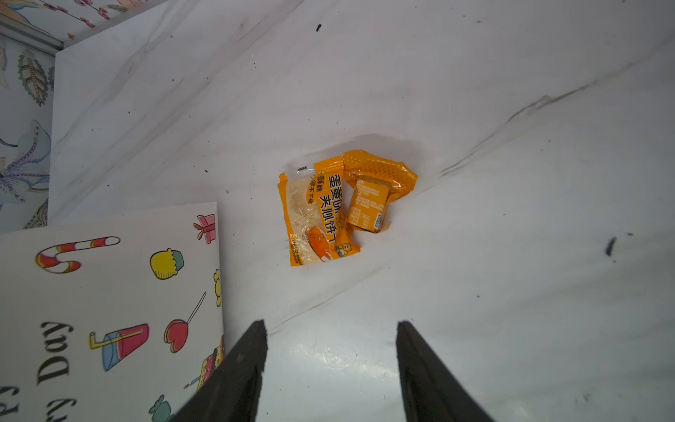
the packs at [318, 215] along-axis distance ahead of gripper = 136 millimeters.
